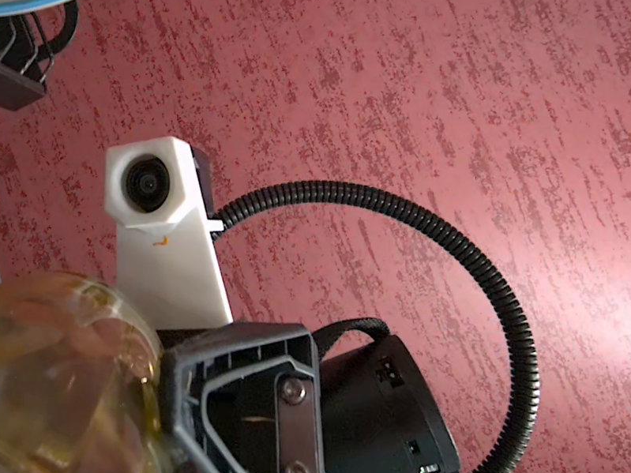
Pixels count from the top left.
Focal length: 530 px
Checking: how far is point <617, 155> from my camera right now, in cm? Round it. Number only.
76
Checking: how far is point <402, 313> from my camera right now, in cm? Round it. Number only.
74
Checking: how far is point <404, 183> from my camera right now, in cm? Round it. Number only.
73
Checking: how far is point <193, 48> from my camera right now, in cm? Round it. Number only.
67
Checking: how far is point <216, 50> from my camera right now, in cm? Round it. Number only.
68
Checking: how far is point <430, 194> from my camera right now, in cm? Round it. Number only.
73
